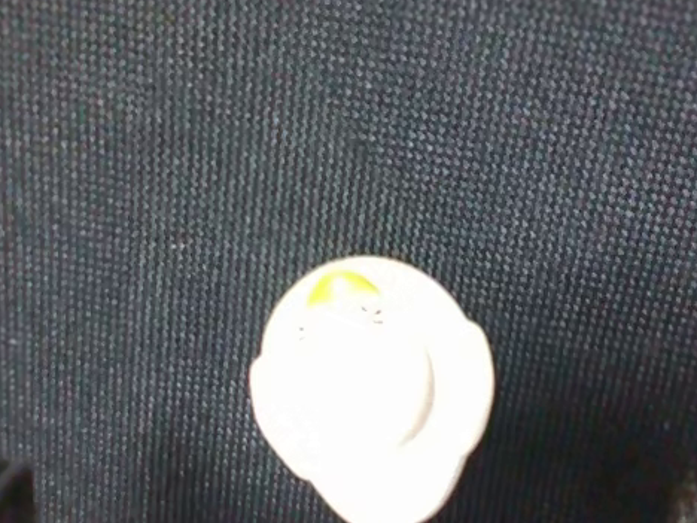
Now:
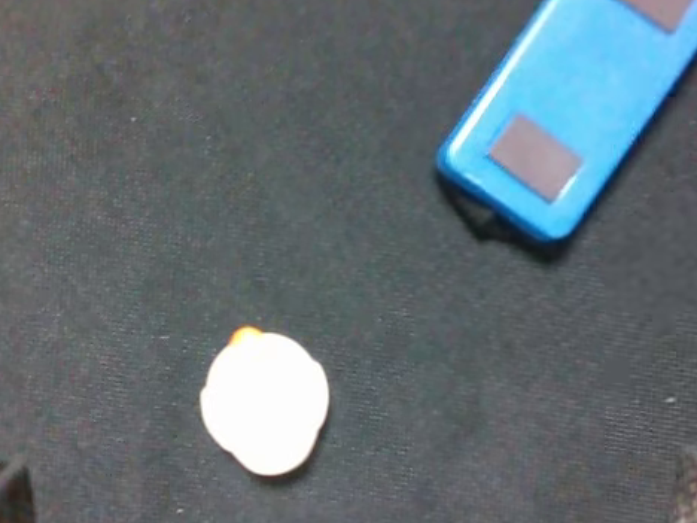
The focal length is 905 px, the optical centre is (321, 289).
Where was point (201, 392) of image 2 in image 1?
[251, 362]
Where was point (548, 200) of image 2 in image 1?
out of view
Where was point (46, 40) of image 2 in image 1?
out of view
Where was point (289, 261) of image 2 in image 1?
[430, 100]
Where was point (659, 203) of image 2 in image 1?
out of view
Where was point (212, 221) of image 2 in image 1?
[268, 8]
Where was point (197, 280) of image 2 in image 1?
[239, 135]
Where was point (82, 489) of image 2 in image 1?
[46, 495]
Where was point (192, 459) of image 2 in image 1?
[235, 459]
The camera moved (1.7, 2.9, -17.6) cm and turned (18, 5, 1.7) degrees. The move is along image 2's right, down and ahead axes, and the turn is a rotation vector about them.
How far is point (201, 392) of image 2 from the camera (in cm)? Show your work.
Match in image 1: (251, 362)
Lens distortion: small
With the camera's turn undone = (251, 362) rotated by (-18, -5, -1.7) degrees = (168, 672)
Shift in y = 672 - 392 = 280 px
Pixels from centre = 672 - 289 = 383 px
Depth = (focal length * move down - pixels from centre * move ahead) / shift = (905 * 2.9 - 383 * (-17.6)) / 280 = (2624.5 - (-6740.8)) / 280 = 9365.3 / 280 = 33.4 cm
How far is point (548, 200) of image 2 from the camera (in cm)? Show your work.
Match in image 1: out of view, so can't triangulate
Depth ~ 32.1 cm
